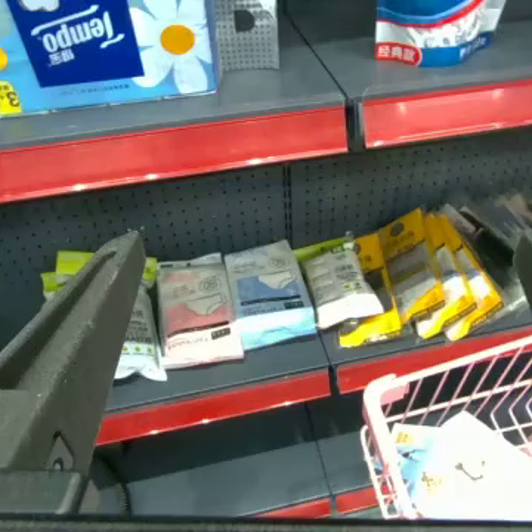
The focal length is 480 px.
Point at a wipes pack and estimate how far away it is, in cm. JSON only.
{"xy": [272, 302], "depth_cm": 73.9}
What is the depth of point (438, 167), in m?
0.848
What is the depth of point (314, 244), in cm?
90.7
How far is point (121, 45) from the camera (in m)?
0.394
